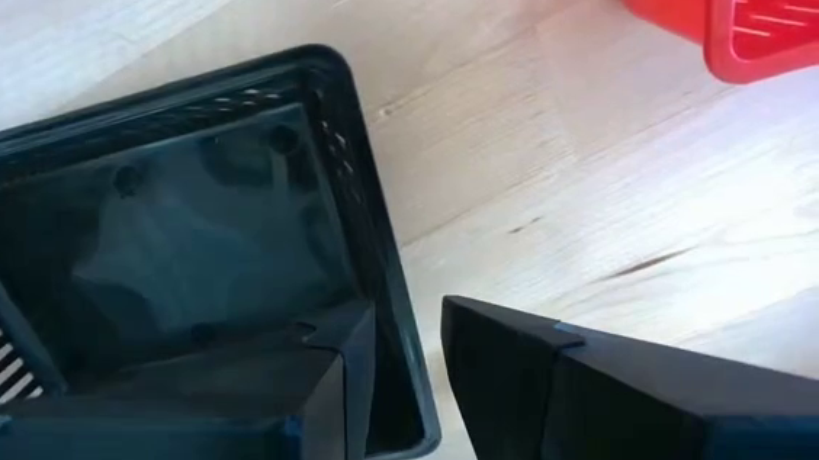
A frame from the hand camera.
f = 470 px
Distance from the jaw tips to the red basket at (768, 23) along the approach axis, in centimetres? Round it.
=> Something like 4 cm.
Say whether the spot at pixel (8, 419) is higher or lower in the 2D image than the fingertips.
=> The spot at pixel (8, 419) is lower in the 2D image.
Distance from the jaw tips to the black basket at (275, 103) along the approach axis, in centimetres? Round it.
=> Something like 6 cm.
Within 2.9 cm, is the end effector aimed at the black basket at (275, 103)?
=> no
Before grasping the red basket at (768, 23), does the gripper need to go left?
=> no
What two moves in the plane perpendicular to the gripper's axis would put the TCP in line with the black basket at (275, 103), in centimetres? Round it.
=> It's 4 cm left and 5 cm up in the gripper's frame.
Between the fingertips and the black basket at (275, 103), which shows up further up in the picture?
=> In the picture, the black basket at (275, 103) appears further up.
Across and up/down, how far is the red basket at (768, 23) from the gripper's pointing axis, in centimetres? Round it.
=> The alignment correction needed for the red basket at (768, 23) in the end effector's frame is 10 cm right and 7 cm up.
